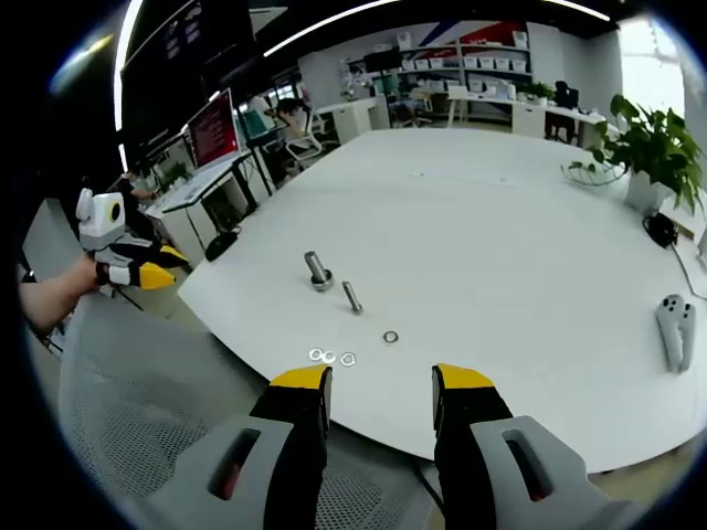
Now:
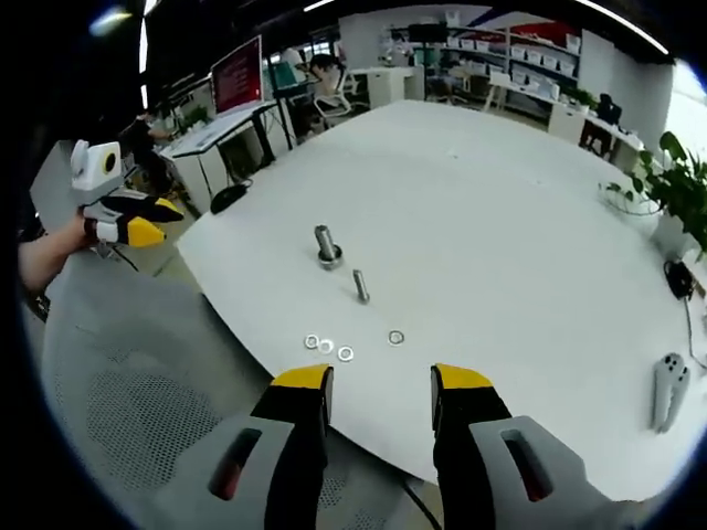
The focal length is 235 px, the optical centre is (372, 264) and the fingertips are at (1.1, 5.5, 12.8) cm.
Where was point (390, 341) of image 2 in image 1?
[385, 341]
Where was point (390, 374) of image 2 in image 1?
[391, 371]
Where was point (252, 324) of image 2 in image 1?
[258, 348]
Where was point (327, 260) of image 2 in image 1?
[319, 282]
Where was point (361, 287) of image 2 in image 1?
[352, 298]
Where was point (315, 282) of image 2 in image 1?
[310, 303]
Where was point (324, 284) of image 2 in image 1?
[318, 304]
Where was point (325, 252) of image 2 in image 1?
[316, 275]
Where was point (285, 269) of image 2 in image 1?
[283, 297]
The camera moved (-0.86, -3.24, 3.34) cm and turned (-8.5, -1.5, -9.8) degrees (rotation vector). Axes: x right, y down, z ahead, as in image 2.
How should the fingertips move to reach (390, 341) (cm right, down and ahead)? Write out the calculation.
Same point in image 1: (385, 341)
Lens distortion: small
Without the rotation = (385, 341) rotated by (8.5, 1.5, 9.8) degrees = (381, 306)
Shift in y = 306 - 341 = -35 px
Pixels from centre = 306 - 264 = 42 px
Depth = (focal length * move down - pixels from centre * move ahead) / shift = (235 * (-3.24) - 42 * 3.34) / (-35) = (-761.4 - 140.28) / (-35) = -901.68 / (-35) = 25.8 cm
Right of the camera: about 2.0 cm
Down from the camera: about 8.8 cm
Offset = (right, down, depth) - fingertips = (2.0, 8.8, 25.8) - (1.1, 5.5, 12.8) = (0.9, 3.3, 13.0) cm
Would the fingertips close on that exact spot? no
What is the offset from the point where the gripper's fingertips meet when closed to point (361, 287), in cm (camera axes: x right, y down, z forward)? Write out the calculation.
Same point in image 1: (352, 298)
Lens distortion: small
Without the rotation = (352, 298) rotated by (8.5, 1.5, 9.8) degrees = (356, 260)
Shift in y = 260 - 287 = -27 px
Pixels from centre = 260 - 264 = -4 px
Depth = (focal length * move down - pixels from centre * move ahead) / shift = (235 * (-3.24) - (-4) * 3.34) / (-27) = (-761.4 - (-13.36)) / (-27) = -748.04 / (-27) = 27.7 cm
Right of the camera = (x - centre x) * depth / focal length = (361 - 372) * 27.7 / 235 = -1.3 cm
Down from the camera = (y - centre y) * depth / focal length = (287 - 264) * 27.7 / 235 = 2.7 cm
Offset = (right, down, depth) - fingertips = (-1.3, 2.7, 27.7) - (1.1, 5.5, 12.8) = (-2.4, -2.8, 14.9) cm
Would the fingertips close on that exact spot? no
